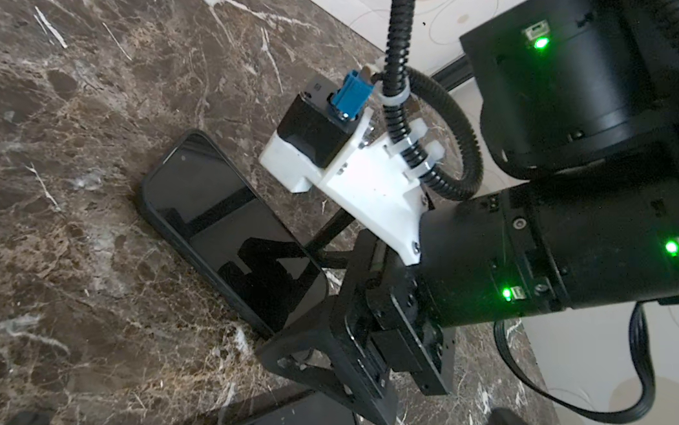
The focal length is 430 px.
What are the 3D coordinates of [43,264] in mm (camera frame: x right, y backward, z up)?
(-133, -176, -22)

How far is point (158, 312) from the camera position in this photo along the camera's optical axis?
0.215 metres

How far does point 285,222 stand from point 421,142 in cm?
15.1

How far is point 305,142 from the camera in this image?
0.202 meters

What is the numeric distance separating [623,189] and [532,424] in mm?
452

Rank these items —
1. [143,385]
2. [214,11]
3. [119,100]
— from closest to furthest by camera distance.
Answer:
[143,385], [119,100], [214,11]

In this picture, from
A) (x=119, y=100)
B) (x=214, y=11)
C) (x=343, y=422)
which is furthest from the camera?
(x=214, y=11)

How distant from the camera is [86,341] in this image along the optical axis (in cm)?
18.1

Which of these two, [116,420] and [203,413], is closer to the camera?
[116,420]

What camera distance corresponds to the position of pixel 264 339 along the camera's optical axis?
0.882ft

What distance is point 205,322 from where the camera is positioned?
237mm

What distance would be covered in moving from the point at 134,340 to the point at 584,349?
26.18 inches

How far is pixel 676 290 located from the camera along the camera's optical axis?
0.611ft

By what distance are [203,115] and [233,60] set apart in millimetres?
78

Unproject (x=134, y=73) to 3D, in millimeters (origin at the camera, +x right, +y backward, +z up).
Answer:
(-132, -256, 84)

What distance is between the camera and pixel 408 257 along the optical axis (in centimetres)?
22.0

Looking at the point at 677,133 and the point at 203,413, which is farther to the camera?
the point at 203,413

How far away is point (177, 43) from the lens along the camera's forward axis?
300 mm

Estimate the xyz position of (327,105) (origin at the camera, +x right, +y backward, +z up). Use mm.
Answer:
(-7, -208, 48)

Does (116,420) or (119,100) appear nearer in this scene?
(116,420)

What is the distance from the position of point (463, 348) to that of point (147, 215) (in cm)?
37.1

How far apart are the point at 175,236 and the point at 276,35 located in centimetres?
26.0

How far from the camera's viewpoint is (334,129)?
0.654 ft
